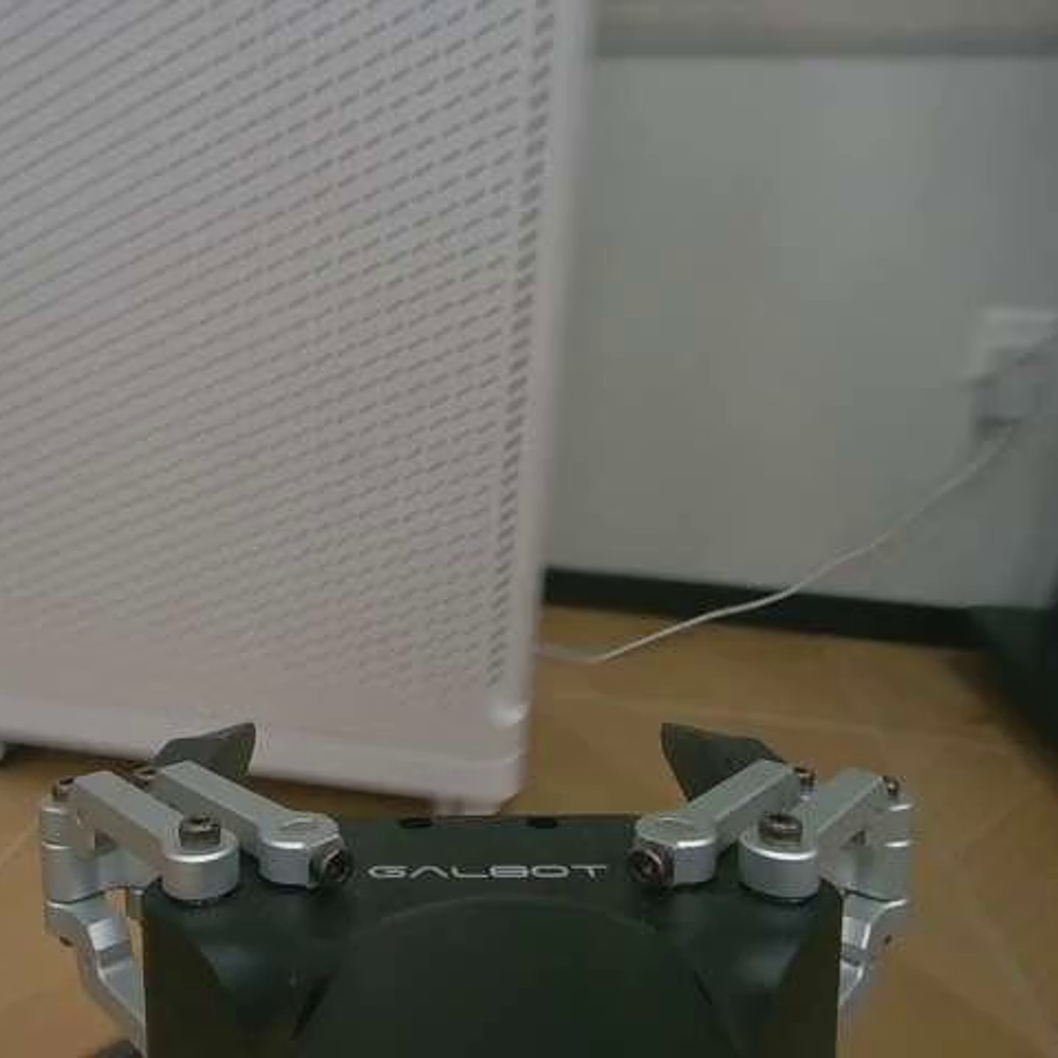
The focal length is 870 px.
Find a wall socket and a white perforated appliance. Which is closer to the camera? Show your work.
Wall socket: pixel (1012, 347), depth ~ 98.1 cm
White perforated appliance: pixel (203, 270), depth ~ 61.2 cm
Depths: 61.2 < 98.1
Answer: white perforated appliance
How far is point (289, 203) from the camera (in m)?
0.585
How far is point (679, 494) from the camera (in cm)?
113.2
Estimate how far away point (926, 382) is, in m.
1.027
